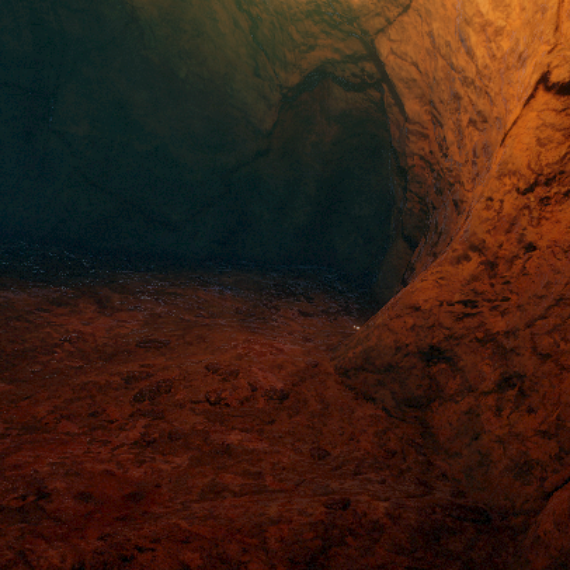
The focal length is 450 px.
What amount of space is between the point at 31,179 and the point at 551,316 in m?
8.60

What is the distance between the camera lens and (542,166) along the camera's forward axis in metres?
2.83

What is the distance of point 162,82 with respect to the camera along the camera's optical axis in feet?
26.2

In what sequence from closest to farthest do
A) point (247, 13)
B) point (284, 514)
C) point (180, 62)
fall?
point (284, 514)
point (247, 13)
point (180, 62)

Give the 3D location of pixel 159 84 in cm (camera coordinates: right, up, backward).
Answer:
(-215, 350, -801)

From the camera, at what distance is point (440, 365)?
319 cm

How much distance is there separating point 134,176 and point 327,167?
351 cm

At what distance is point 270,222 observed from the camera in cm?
871

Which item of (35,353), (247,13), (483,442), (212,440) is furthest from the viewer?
(247,13)

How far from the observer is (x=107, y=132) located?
822 centimetres

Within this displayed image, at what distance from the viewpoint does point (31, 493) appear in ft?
6.47

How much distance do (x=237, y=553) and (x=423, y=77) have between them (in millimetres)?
5747

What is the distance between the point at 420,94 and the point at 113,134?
5427 mm

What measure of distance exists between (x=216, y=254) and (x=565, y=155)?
257 inches

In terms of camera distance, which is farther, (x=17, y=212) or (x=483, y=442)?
(x=17, y=212)

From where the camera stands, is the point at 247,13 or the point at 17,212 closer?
the point at 247,13

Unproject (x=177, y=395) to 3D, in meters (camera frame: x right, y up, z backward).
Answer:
(-0.70, -0.73, -3.11)

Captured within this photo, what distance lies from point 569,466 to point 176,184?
313 inches

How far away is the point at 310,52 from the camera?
6.86 m

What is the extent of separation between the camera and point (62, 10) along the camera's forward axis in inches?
308

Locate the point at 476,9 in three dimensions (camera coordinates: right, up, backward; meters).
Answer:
(1.79, 2.57, -3.95)

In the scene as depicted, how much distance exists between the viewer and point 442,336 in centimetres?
324

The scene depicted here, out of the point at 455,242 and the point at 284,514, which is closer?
the point at 284,514
